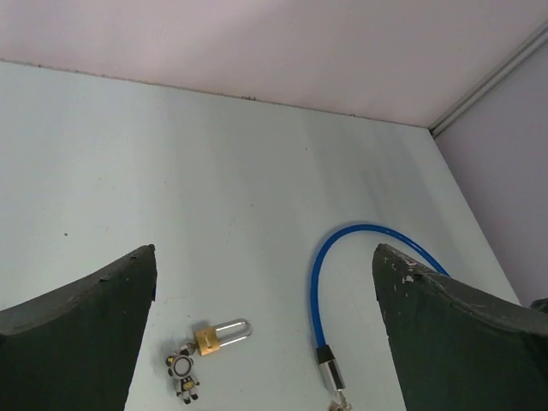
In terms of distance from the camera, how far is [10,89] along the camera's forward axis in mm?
537

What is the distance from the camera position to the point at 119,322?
0.111m

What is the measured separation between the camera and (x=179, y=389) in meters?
0.425

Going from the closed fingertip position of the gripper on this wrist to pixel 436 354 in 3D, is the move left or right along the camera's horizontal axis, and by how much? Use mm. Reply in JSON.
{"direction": "right", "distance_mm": 45}

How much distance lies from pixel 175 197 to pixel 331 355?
1.068ft

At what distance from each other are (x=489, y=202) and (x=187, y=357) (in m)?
0.809

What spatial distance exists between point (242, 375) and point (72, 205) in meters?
0.319

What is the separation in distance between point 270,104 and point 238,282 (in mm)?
401

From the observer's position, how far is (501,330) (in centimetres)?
6.7

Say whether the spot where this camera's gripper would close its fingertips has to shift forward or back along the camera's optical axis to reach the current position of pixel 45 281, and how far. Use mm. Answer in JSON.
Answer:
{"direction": "forward", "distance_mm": 281}

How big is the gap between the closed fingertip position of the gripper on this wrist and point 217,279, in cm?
39.2

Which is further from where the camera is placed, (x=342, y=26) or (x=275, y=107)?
(x=275, y=107)

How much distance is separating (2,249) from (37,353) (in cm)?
45.0

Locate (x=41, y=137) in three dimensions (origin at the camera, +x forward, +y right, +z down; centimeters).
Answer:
(52.0, -33.4, -9.8)

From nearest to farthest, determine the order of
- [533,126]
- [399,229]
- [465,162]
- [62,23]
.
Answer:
[62,23] < [399,229] < [533,126] < [465,162]

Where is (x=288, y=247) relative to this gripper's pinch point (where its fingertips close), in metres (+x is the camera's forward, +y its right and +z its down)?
(0.456, 0.029, 0.049)

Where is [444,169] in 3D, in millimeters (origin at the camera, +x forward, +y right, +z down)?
(932, 430, -90)

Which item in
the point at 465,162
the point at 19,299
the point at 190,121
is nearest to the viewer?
the point at 19,299

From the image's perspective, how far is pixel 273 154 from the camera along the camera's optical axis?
69.9 centimetres

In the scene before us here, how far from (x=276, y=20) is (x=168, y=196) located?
1.138 feet

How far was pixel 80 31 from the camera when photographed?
55.5 centimetres

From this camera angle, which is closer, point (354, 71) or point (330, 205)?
point (330, 205)

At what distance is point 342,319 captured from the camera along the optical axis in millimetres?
578

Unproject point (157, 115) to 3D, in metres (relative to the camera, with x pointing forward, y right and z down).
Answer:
(0.631, -0.200, -0.156)

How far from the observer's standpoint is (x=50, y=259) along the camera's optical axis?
1.457 feet

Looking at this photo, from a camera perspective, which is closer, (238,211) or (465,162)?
(238,211)

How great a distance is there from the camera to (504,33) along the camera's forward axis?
2.551 ft
